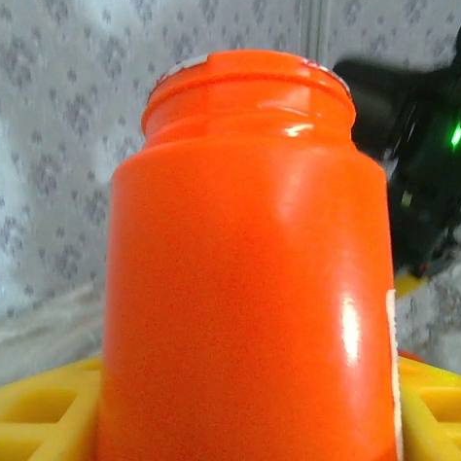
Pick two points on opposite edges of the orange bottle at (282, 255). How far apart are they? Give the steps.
Real size ≈ 4.8 cm
Endpoints: (108, 255), (391, 255)
Size in pixels = 391 - 108 = 283 px
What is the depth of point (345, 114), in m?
0.073
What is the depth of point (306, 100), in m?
0.063
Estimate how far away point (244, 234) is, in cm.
5.3
